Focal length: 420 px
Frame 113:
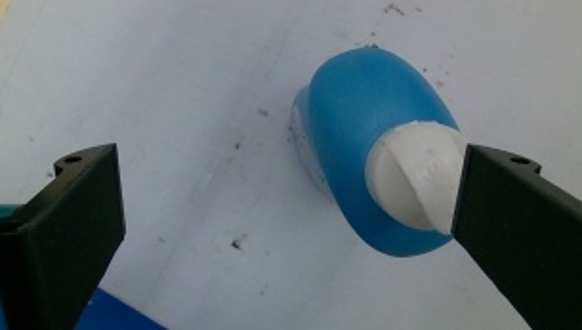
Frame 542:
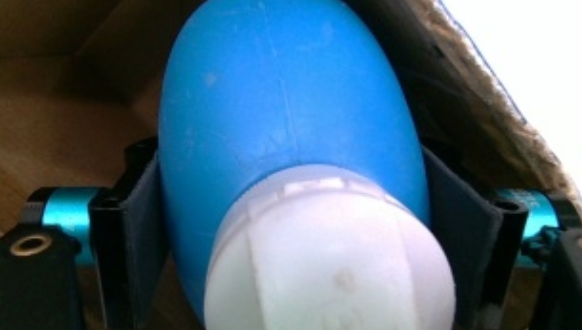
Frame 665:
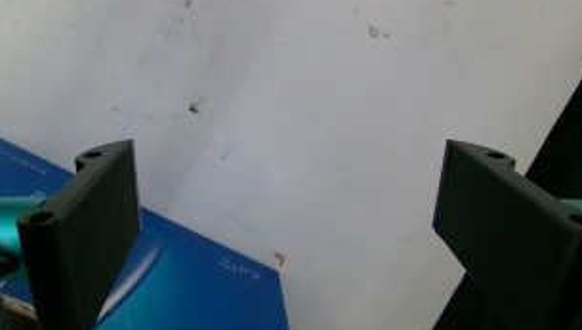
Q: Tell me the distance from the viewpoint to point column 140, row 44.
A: 0.290 m
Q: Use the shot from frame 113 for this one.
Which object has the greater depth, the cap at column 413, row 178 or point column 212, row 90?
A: point column 212, row 90
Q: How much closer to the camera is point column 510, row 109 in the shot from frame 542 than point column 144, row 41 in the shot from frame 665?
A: 0.209 m
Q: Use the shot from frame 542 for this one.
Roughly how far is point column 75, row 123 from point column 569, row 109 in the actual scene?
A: 0.274 m
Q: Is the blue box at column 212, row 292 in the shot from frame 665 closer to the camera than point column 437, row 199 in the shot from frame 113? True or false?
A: false
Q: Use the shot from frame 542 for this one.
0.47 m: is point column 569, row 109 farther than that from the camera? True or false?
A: false
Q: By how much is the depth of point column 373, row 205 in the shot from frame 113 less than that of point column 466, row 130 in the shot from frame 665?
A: 0.186 m
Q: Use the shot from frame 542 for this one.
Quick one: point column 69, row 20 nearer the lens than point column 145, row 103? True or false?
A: true
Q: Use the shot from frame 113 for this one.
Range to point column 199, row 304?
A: 0.319 m
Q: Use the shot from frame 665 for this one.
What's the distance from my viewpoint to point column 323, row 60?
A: 0.308 m
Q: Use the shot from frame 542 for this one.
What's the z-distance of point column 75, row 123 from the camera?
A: 0.152 m
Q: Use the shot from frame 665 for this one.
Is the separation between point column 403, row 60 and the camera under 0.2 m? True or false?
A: false
